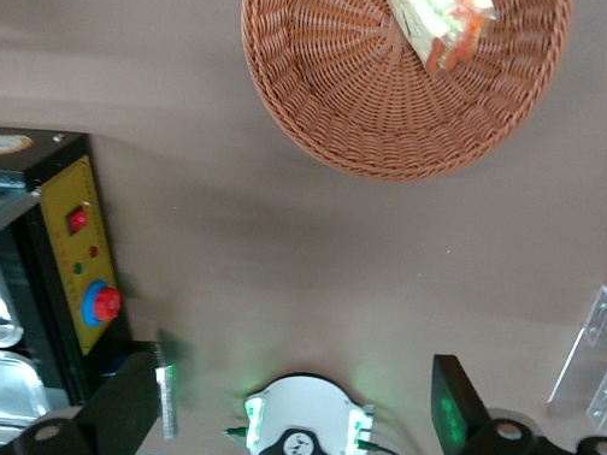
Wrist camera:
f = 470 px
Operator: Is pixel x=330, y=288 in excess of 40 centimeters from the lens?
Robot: yes
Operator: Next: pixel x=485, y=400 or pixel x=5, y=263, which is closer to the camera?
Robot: pixel x=5, y=263
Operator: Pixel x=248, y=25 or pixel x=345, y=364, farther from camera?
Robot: pixel x=345, y=364
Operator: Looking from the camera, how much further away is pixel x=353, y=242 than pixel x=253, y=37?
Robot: 15.7 centimeters
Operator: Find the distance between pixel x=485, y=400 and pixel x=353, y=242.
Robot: 34.2 centimeters
